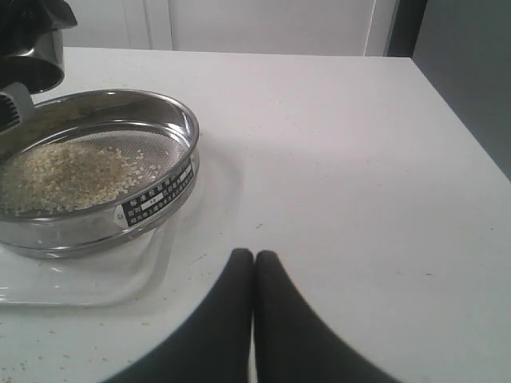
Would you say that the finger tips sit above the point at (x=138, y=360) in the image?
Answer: Yes.
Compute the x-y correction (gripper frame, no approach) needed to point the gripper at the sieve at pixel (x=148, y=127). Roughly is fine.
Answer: The in-plane displacement from the gripper axis to the sieve at pixel (x=148, y=127) amounts to 117 mm to the left and 35 mm down.
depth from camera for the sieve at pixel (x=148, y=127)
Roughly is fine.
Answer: The scene depth at the sieve at pixel (x=148, y=127) is 450 mm.
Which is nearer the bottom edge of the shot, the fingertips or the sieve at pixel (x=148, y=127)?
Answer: The fingertips are closer to the bottom edge than the sieve at pixel (x=148, y=127).
